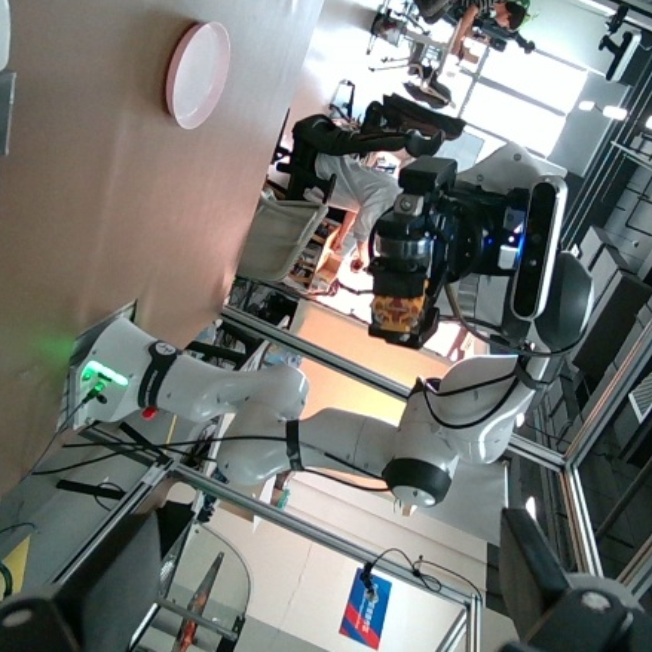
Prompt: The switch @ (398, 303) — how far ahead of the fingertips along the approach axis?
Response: Around 11.8 inches.

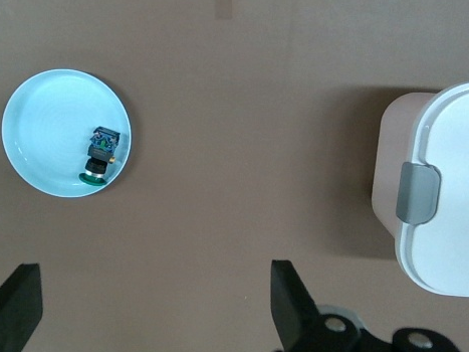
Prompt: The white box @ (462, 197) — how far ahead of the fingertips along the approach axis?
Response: Around 9.3 inches.

